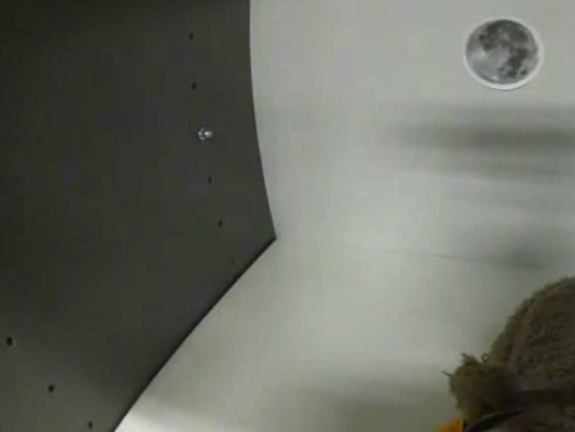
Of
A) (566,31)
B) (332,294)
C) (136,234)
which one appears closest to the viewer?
(566,31)

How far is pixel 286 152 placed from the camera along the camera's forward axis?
0.983ft

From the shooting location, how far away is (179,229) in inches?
9.98

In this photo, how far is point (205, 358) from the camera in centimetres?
24.2

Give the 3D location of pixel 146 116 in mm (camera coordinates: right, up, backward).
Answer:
(-82, 57, -217)

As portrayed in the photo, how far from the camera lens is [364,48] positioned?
225 mm

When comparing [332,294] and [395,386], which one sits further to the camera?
[332,294]

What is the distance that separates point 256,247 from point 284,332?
0.097 m

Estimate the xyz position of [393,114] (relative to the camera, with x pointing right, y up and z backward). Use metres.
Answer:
(0.059, 0.068, -0.240)

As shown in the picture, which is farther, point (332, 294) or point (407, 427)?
point (332, 294)

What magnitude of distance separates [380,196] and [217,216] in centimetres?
11.2

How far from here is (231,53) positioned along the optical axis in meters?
0.264

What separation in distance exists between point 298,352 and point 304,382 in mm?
24

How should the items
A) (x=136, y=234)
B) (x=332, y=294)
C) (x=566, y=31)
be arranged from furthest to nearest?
(x=332, y=294)
(x=136, y=234)
(x=566, y=31)

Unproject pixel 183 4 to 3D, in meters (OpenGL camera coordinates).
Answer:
(-0.076, 0.130, -0.214)

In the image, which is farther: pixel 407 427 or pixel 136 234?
pixel 136 234

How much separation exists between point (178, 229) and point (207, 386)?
99 millimetres

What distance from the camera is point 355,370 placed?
0.212m

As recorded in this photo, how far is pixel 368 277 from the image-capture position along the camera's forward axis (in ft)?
0.929

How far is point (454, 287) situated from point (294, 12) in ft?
0.730

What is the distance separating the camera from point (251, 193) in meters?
0.317

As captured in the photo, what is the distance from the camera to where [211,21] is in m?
0.239

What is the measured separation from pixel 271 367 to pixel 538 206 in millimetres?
193
